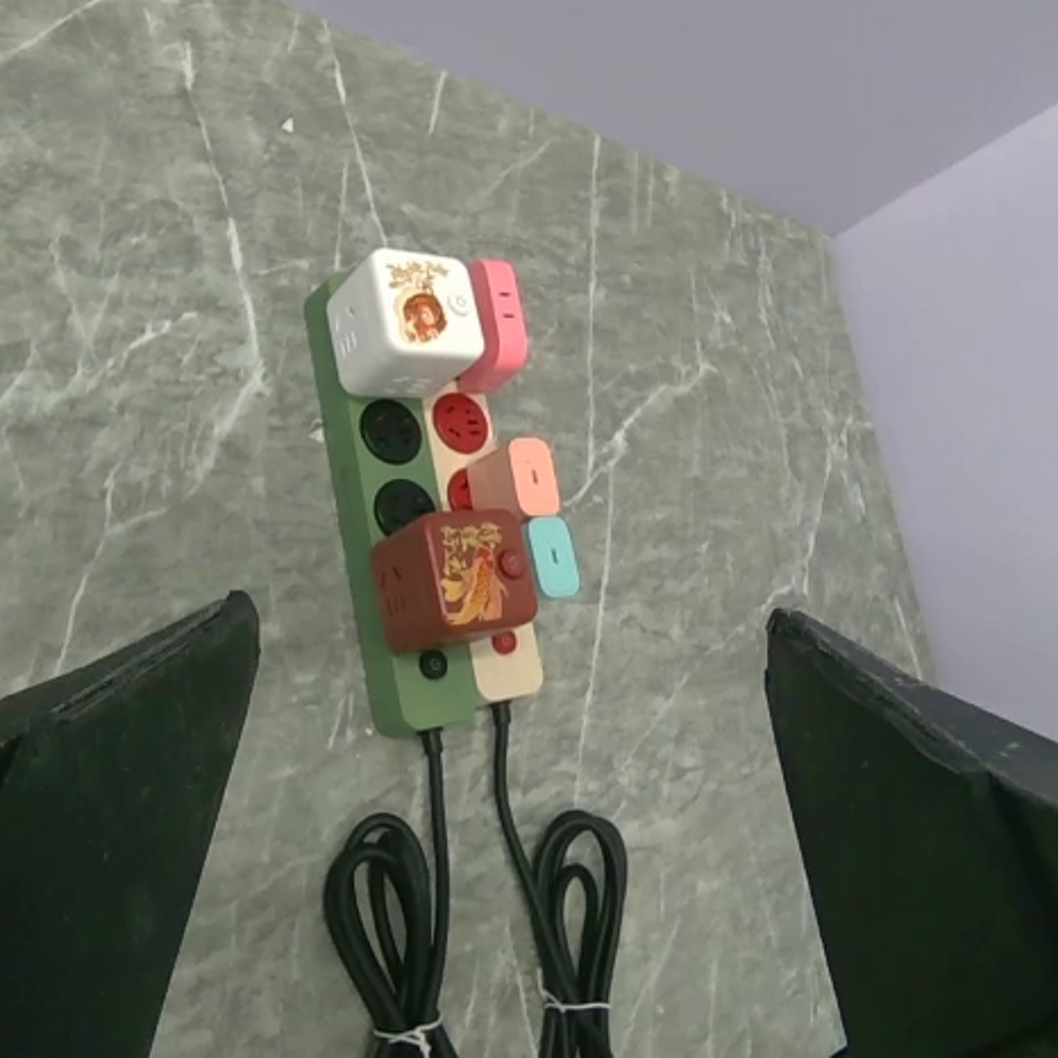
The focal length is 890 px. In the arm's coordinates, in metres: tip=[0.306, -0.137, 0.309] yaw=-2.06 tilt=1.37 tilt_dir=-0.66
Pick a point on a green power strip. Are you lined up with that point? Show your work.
Green power strip: at (407, 704)
Where the gripper would land if lowered straight down: (72, 792)
Gap right in the picture ≈ 0.136 m
Gap up in the picture ≈ 0.052 m
Picture right, in the arm's axes = (cos(yaw), sin(yaw)) = (cos(-2.06), sin(-2.06)) = (-0.470, -0.883)
Picture up, in the arm's axes = (-sin(yaw), cos(yaw)) = (0.883, -0.470)
Move = gap right × picture right + gap up × picture up = 0.136 × (-0.470, -0.883) + 0.052 × (0.883, -0.470) = (-0.018, -0.145) m
Target = tip + move = (0.306, -0.137) + (-0.018, -0.145) = (0.288, -0.282) m
Distance to move = √((-0.018)² + (-0.145)²) = 0.146 m
Lined up (within 0.02 m)? 0.146 ≥ 0.02, so no
